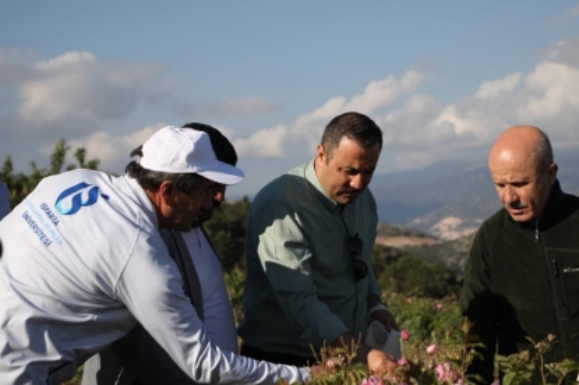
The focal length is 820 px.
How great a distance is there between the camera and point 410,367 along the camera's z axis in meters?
2.44

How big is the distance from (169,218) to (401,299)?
33.7 ft

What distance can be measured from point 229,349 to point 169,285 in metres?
1.13

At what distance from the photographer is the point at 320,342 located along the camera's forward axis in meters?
4.04

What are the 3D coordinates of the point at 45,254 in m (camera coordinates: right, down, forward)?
(-0.92, 0.23, 3.10)

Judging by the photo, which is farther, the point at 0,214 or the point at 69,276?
the point at 0,214

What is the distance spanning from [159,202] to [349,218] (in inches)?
58.5

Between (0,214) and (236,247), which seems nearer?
(0,214)

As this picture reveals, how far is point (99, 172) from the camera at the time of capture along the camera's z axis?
3480 millimetres

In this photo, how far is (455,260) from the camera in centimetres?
6130

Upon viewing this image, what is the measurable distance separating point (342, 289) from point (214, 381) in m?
1.38

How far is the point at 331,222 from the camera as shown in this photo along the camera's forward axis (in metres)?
4.38

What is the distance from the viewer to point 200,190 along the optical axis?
3.36 m

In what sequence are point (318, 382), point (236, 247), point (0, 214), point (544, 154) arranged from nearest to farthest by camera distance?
point (318, 382)
point (544, 154)
point (0, 214)
point (236, 247)

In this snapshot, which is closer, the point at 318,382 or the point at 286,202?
the point at 318,382

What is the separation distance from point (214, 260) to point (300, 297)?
0.57m

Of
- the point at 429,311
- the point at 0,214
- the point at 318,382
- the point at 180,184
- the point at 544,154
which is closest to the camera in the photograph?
the point at 318,382

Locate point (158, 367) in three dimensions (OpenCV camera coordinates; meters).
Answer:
(-0.60, 0.80, 3.76)

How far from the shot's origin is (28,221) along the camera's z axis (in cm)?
322

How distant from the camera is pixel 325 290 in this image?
4.34m

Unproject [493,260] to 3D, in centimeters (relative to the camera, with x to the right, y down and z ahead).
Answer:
(107, 36, 426)

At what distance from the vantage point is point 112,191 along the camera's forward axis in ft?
10.8

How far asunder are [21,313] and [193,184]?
2.68ft
